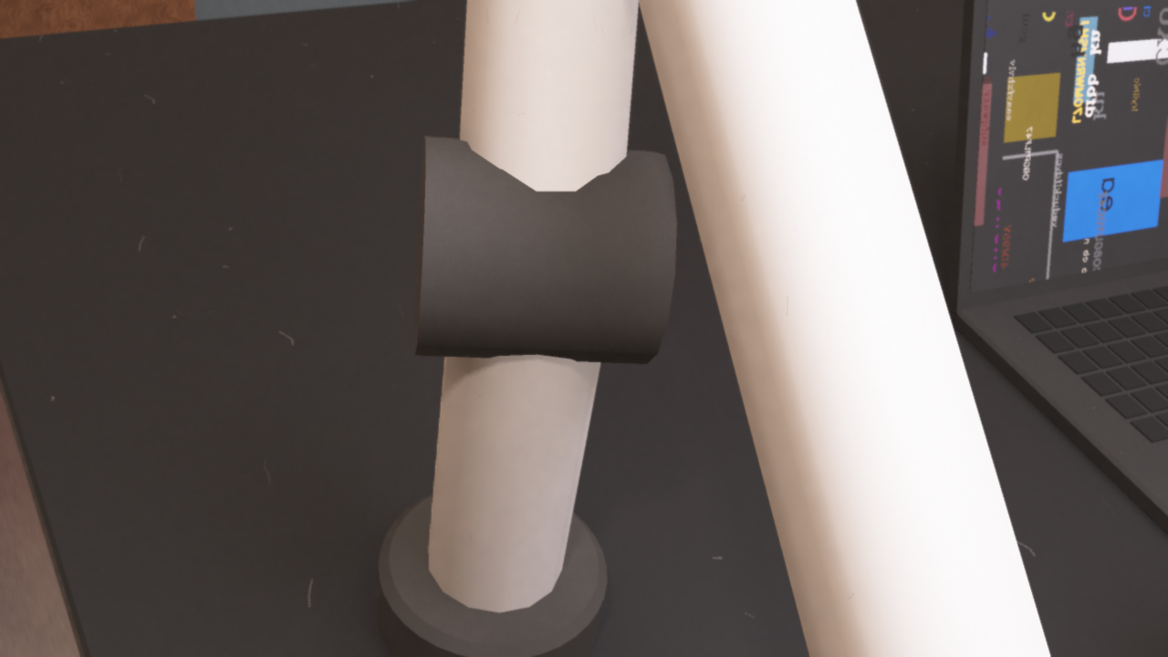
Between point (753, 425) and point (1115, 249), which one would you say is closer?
point (753, 425)

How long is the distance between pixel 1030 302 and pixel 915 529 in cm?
50.4

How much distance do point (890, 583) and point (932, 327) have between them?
2.32 inches

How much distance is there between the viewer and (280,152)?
764 millimetres

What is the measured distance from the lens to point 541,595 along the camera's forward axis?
0.465m

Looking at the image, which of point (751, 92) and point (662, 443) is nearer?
point (751, 92)

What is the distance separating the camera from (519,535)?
43.3cm

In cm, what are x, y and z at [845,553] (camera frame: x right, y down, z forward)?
(5.8, 5.0, 26.8)

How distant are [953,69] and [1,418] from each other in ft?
4.445

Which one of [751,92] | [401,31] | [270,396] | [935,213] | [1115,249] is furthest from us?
[401,31]

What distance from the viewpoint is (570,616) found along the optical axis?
461 mm

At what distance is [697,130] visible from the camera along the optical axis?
29.4 centimetres

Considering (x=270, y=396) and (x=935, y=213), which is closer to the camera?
(x=270, y=396)

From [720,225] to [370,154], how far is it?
52.3 cm

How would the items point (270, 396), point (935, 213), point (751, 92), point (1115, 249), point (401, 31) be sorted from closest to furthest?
1. point (751, 92)
2. point (270, 396)
3. point (1115, 249)
4. point (935, 213)
5. point (401, 31)

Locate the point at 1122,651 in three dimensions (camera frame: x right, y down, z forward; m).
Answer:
(0.237, 0.142, 0.531)

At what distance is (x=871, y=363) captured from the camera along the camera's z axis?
0.886ft

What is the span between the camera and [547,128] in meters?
0.356

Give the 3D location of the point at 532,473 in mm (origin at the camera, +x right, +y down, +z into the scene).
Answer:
(-18, 50, 415)

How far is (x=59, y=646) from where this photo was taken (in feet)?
4.633

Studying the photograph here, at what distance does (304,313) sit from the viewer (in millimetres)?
640

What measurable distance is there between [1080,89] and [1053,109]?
23 mm

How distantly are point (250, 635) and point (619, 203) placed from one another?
0.793ft
